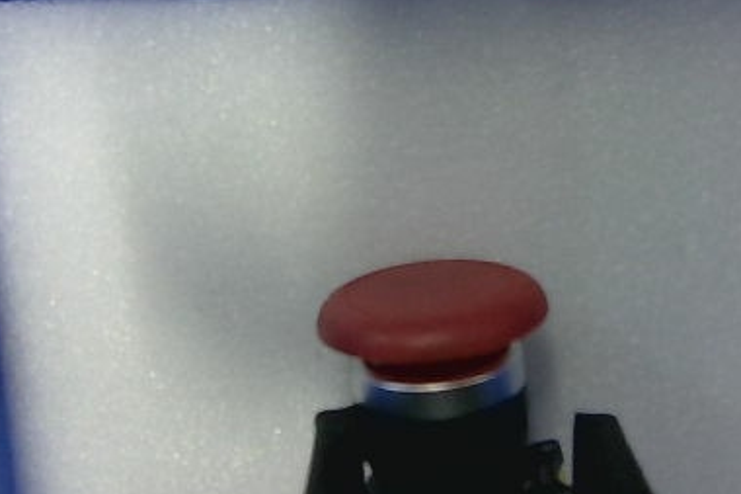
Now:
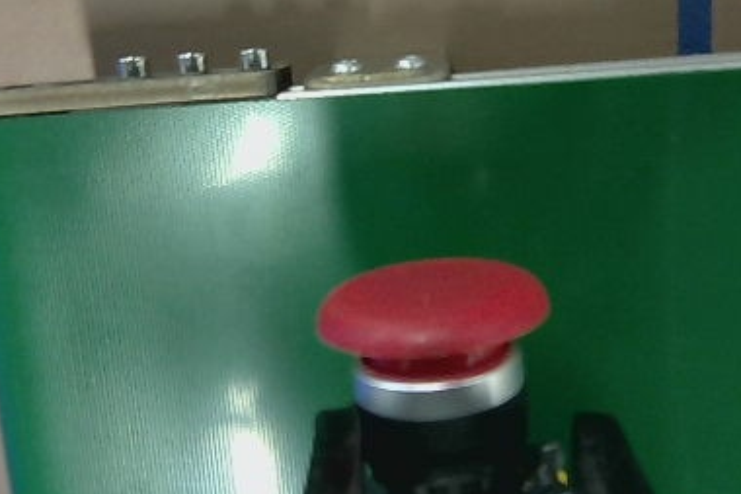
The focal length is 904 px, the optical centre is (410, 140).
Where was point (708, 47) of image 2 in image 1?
out of view
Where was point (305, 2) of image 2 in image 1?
out of view
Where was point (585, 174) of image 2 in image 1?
out of view
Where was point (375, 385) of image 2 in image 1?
moved
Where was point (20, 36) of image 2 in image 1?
out of view
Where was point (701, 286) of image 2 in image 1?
out of view
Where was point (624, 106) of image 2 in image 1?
out of view
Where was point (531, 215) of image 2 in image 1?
out of view
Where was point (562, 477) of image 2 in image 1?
on the gripper
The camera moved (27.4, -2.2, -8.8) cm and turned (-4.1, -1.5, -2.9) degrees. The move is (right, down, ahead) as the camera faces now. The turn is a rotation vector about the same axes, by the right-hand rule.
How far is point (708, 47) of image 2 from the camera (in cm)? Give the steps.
Match in image 1: out of view, so can't triangulate
Estimated depth ≈ 26.7 cm
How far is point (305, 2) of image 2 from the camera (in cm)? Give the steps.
Match in image 1: out of view, so can't triangulate
Estimated depth ≈ 26.9 cm
